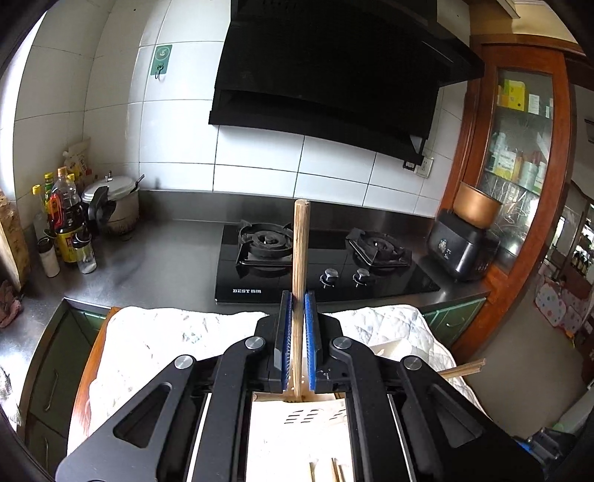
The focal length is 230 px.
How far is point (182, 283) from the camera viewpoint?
20.97 inches

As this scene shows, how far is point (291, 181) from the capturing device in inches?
35.89

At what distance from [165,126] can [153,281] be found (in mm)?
584

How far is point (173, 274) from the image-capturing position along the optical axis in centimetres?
55.6

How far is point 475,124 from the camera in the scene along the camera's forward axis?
841 mm

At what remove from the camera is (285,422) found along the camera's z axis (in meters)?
0.23

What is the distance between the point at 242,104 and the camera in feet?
2.20

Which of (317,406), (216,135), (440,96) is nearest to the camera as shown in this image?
(317,406)

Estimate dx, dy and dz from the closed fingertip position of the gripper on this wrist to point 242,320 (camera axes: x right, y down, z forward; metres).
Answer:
(-0.117, 0.132, 0.313)

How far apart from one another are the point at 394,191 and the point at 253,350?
1.11m

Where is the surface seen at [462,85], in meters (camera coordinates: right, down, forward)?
(0.915, -0.865, 0.805)

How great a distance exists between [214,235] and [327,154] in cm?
54.7

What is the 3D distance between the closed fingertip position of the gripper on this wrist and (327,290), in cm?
51.9

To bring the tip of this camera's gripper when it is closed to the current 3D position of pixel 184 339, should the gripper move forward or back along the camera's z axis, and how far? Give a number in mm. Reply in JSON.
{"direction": "forward", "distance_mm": 234}

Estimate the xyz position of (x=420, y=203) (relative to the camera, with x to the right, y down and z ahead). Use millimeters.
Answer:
(652, -197, 1105)

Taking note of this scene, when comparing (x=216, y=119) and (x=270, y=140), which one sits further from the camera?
(x=270, y=140)

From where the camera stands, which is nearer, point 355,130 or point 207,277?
point 207,277

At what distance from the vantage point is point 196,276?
57.2cm

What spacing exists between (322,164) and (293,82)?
361 millimetres

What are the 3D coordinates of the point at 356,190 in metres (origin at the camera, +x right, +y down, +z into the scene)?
(0.255, -0.224, 0.991)

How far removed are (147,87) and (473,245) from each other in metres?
1.40

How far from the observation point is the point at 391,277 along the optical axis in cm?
74.1

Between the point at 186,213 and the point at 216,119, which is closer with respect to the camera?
the point at 216,119

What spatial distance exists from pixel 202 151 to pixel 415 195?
40.43 inches

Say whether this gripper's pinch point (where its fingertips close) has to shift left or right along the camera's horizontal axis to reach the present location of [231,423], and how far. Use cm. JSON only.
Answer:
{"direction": "left", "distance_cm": 1.7}

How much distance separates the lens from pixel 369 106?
729 millimetres

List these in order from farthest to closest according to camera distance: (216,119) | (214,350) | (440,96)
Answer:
(440,96)
(216,119)
(214,350)
